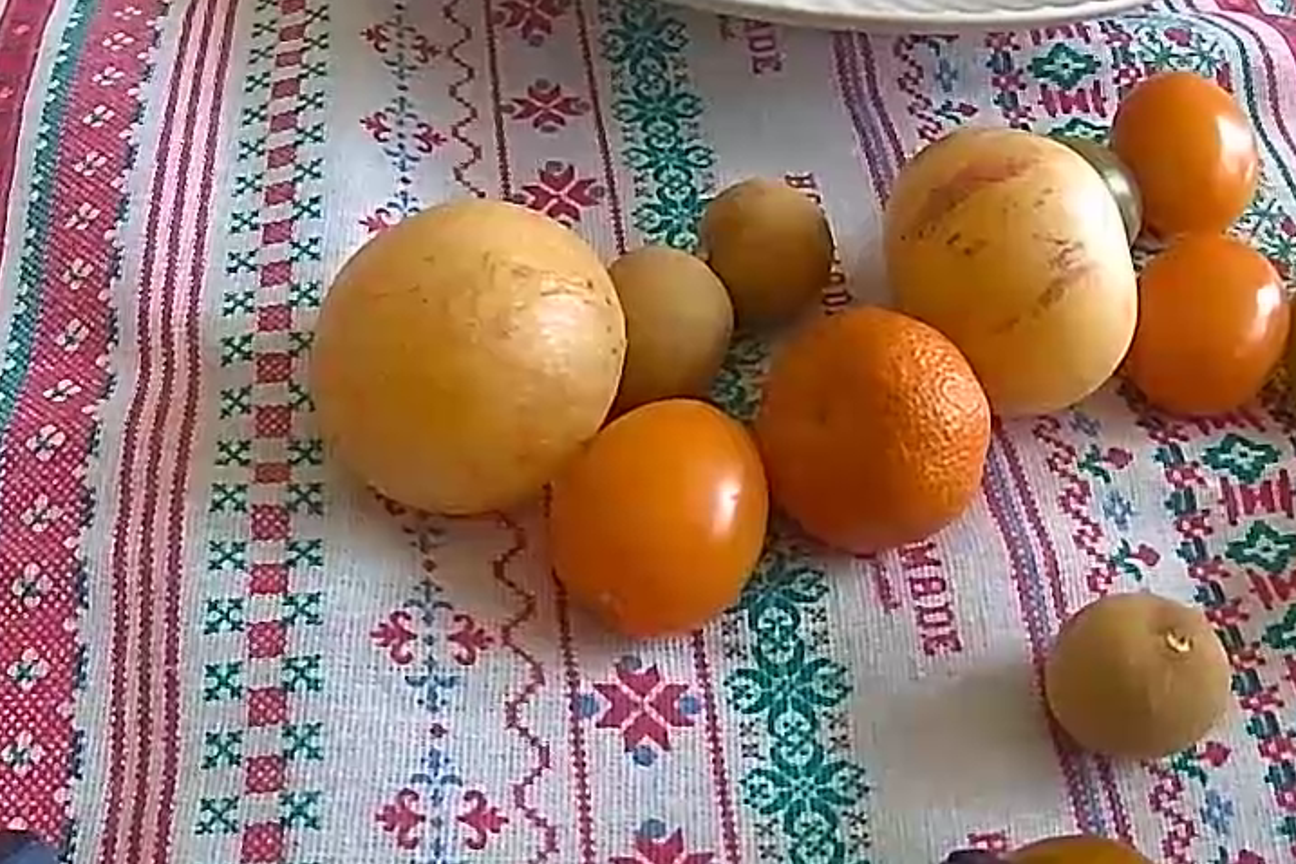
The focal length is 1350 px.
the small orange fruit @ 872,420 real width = 3.6 centimetres
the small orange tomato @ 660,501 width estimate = 3.1 centimetres
